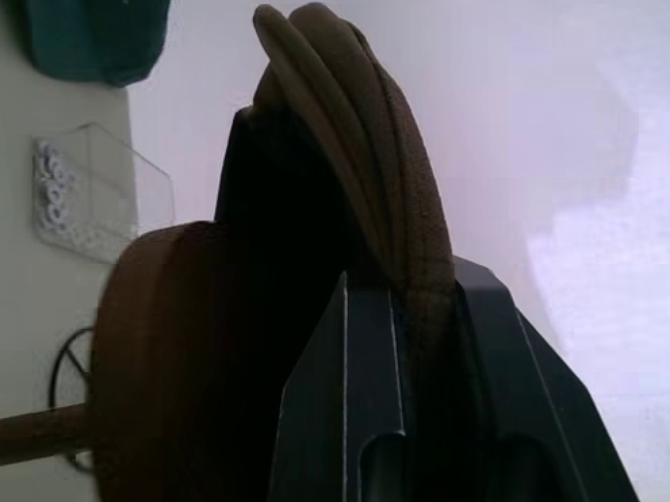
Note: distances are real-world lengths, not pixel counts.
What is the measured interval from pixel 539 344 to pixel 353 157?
3.7 cm

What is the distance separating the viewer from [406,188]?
0.077 meters

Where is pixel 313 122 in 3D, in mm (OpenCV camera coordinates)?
(-4, -21, 88)

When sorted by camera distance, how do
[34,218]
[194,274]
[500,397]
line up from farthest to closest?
[34,218] → [194,274] → [500,397]

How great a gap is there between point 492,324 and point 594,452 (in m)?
0.018

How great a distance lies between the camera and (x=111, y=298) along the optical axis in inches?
4.04

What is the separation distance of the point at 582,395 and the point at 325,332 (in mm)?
32

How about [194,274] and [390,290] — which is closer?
[390,290]

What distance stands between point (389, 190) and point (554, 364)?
32 mm

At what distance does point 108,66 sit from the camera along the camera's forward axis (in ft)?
1.738

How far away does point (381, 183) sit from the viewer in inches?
3.08

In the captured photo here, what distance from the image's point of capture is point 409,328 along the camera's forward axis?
7.1 centimetres

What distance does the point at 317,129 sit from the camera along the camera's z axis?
0.287ft

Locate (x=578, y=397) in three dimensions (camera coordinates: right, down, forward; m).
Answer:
(0.029, 0.017, 0.064)

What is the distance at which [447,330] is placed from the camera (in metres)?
0.073

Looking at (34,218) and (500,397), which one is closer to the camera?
(500,397)

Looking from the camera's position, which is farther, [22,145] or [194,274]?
[22,145]

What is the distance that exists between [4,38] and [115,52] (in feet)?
0.328

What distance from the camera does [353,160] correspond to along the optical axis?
0.081 meters

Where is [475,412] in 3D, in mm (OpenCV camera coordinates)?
(16, 19, 62)

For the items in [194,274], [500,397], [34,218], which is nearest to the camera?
[500,397]

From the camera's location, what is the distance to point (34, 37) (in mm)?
450
